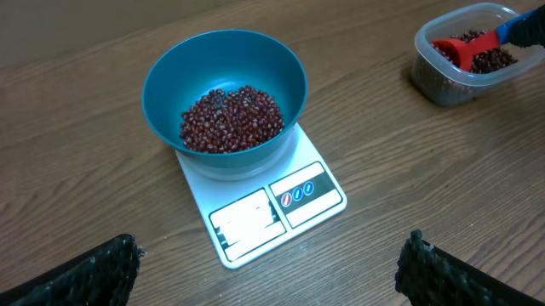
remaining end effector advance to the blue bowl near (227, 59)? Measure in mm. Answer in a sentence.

Depth-wise, along the approach, the blue bowl near (227, 59) lies in front of the fingers by 290 mm.

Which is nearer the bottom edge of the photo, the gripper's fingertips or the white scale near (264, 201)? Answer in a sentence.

The gripper's fingertips are nearer the bottom of the photo than the white scale near (264, 201).

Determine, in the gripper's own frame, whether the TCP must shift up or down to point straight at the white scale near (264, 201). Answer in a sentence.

In the gripper frame, pointing straight at the white scale near (264, 201) requires the gripper to move down.

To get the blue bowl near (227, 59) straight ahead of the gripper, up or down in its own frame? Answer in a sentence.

In gripper coordinates, the vertical direction toward the blue bowl near (227, 59) is up.

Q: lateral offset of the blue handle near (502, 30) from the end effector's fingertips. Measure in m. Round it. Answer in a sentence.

In the left-right direction, the blue handle near (502, 30) is displaced from the claw by 0.25 m to the right.

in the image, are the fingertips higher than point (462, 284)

Yes.

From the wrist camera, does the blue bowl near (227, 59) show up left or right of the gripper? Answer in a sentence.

The blue bowl near (227, 59) is positioned to the gripper's left.

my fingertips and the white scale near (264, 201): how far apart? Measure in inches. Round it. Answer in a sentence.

Distance from the claw tips to the white scale near (264, 201) is estimated at 8 in.

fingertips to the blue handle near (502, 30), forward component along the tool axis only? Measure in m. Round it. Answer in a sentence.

To be level with the blue handle near (502, 30), the gripper must still advance 0.26 m.

